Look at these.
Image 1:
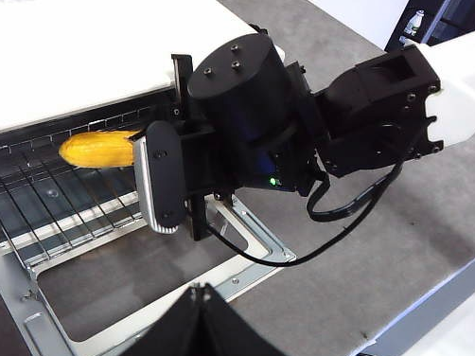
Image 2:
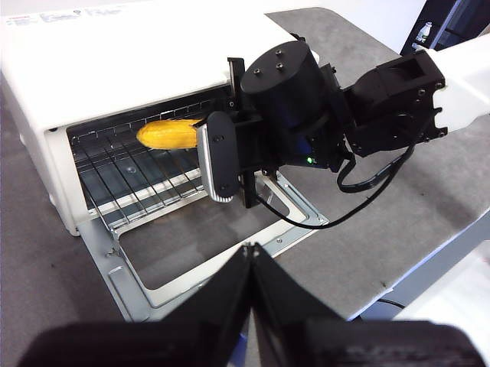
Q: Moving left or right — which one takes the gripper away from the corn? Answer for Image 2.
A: right
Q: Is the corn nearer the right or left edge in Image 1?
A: left
